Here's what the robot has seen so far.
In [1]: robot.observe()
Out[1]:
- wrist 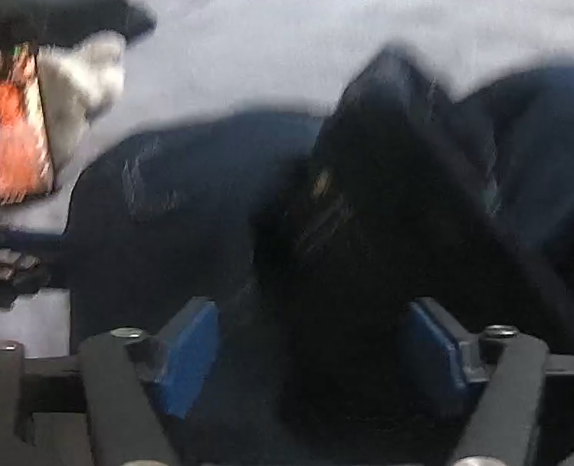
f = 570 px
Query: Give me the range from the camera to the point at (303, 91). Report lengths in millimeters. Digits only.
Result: 500
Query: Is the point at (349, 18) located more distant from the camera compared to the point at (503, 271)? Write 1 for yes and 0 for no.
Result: 1
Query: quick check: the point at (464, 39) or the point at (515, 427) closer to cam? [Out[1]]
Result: point at (515, 427)
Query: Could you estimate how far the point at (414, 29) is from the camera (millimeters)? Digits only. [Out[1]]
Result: 516
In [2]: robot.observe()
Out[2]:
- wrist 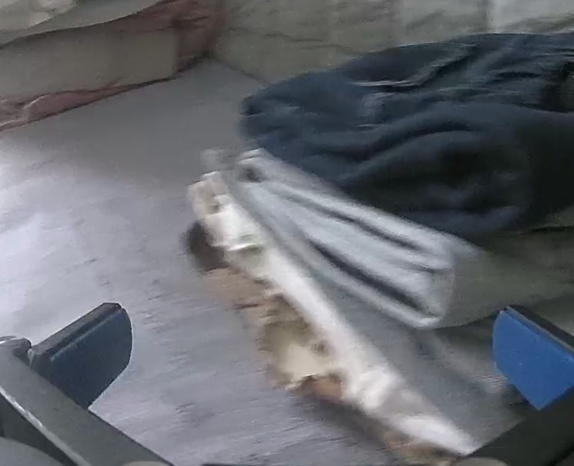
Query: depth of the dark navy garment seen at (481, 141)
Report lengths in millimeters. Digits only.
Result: 197
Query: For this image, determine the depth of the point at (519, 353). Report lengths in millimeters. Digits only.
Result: 110
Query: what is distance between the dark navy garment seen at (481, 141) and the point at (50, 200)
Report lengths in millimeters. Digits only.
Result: 534
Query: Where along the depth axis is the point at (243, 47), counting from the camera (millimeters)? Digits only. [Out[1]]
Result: 626
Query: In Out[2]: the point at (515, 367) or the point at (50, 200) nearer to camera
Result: point at (515, 367)
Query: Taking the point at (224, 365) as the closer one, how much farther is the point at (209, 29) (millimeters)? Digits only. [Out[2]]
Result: 598
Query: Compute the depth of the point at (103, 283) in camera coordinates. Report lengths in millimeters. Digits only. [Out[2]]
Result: 466
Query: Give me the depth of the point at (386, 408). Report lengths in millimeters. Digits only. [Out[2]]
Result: 242
